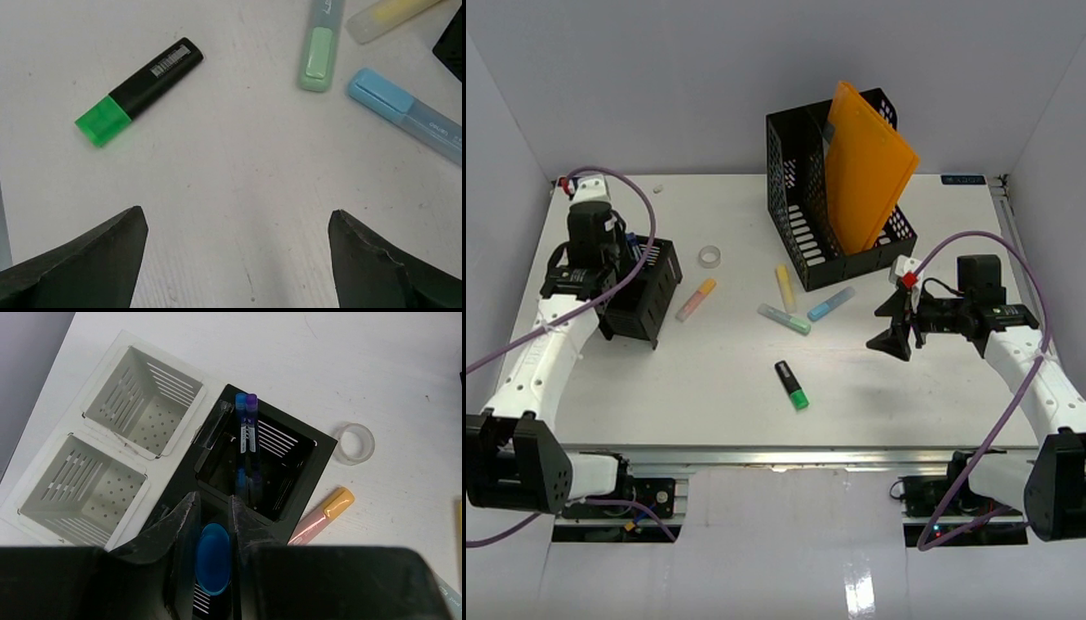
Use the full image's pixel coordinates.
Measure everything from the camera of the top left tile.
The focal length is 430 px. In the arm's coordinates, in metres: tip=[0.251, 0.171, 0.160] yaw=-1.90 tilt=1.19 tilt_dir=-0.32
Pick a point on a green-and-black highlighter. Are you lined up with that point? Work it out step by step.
Green-and-black highlighter: at (138, 91)
Spot straight below the gripper: (249, 260)
Error right in the image ~ -0.082 m
Error up in the image ~ 0.118 m
Image right, in the arm's axes = (cos(yaw), sin(yaw)) = (cos(-1.90), sin(-1.90)) = (-0.323, -0.946)
Image up, in the arm's axes = (-sin(yaw), cos(yaw)) = (0.946, -0.323)
Move = error right * image right + error up * image up = -0.082 * (-0.323, -0.946) + 0.118 * (0.946, -0.323) = (0.138, 0.039) m
Target = tip + move = (0.251, 0.171) + (0.138, 0.039) = (0.389, 0.210) m
Distance to move = sqrt(0.138**2 + 0.039**2) = 0.143 m
Lined up (within 0.02 m)? 0.143 >= 0.02, so no
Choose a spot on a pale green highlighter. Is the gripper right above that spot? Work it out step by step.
Pale green highlighter: at (320, 32)
Spot straight below the gripper: (249, 260)
Error right in the image ~ 0.051 m
Error up in the image ~ 0.163 m
Image right, in the arm's axes = (cos(yaw), sin(yaw)) = (cos(-1.90), sin(-1.90)) = (-0.323, -0.946)
Image up, in the arm's axes = (-sin(yaw), cos(yaw)) = (0.946, -0.323)
Move = error right * image right + error up * image up = 0.051 * (-0.323, -0.946) + 0.163 * (0.946, -0.323) = (0.138, -0.101) m
Target = tip + move = (0.251, 0.171) + (0.138, -0.101) = (0.389, 0.070) m
Distance to move = sqrt(0.138**2 + (-0.101)**2) = 0.171 m
Lined up (within 0.02 m)? 0.171 >= 0.02, so no
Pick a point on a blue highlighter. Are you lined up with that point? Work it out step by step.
Blue highlighter: at (425, 122)
Spot straight below the gripper: (249, 260)
Error right in the image ~ 0.121 m
Error up in the image ~ 0.093 m
Image right, in the arm's axes = (cos(yaw), sin(yaw)) = (cos(-1.90), sin(-1.90)) = (-0.323, -0.946)
Image up, in the arm's axes = (-sin(yaw), cos(yaw)) = (0.946, -0.323)
Move = error right * image right + error up * image up = 0.121 * (-0.323, -0.946) + 0.093 * (0.946, -0.323) = (0.049, -0.145) m
Target = tip + move = (0.251, 0.171) + (0.049, -0.145) = (0.300, 0.026) m
Distance to move = sqrt(0.049**2 + (-0.145)**2) = 0.153 m
Lined up (within 0.02 m)? 0.153 >= 0.02, so no
